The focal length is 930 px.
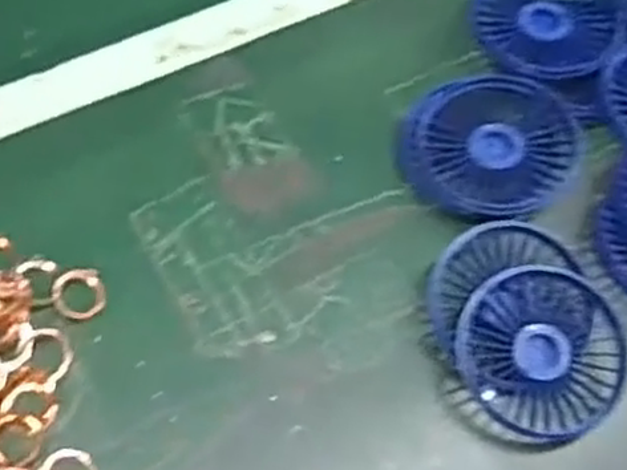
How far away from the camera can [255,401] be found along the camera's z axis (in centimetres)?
49.0

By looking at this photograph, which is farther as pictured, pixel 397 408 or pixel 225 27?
pixel 225 27

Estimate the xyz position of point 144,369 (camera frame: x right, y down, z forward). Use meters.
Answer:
(-0.090, 0.072, 0.489)

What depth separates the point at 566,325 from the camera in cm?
50.4

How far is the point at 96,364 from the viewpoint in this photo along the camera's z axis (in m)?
0.486

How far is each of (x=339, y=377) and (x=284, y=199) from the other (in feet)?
0.361

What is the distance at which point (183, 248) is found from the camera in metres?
0.522

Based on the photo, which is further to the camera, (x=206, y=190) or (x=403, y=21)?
(x=403, y=21)

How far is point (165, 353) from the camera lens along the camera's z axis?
49.5 cm

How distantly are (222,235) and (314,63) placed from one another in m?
0.132

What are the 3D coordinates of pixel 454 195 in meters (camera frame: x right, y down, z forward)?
(0.079, -0.022, 0.542)

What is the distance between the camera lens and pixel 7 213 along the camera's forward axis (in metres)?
0.513

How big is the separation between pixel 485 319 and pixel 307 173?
0.132 meters

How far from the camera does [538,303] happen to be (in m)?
0.509

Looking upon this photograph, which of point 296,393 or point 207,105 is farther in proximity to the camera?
point 207,105

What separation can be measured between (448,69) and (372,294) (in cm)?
15.5

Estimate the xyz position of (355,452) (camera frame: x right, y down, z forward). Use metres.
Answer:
(0.021, 0.112, 0.485)

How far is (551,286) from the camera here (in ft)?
1.680

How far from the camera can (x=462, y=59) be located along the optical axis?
1.937 feet

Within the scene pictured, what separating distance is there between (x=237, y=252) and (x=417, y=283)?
101 mm

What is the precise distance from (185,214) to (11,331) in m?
0.119
